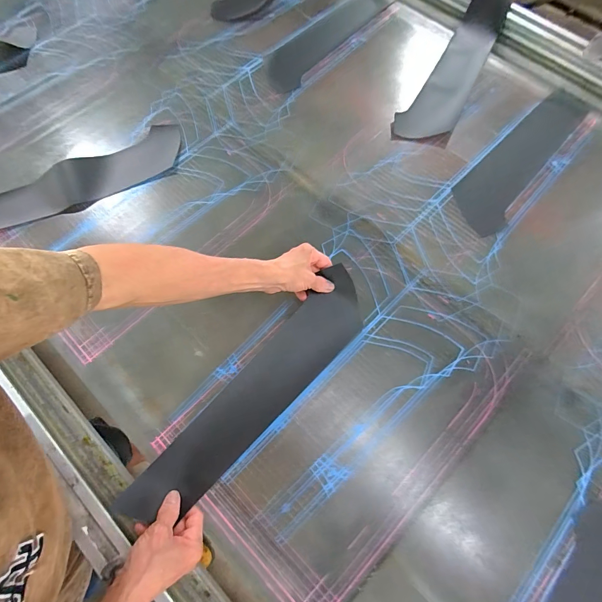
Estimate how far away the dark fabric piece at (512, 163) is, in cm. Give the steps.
Edges: (465, 222), (584, 103)
Actual size ≈ 33.1 cm
Size in pixels = sqrt((584 - 465)^2 + (222 - 103)^2) = 168 px
Focal length ≈ 330 px
Distance = focal length * actual size / size in pixels = 330 * 33.1 / 168 = 65.0 cm
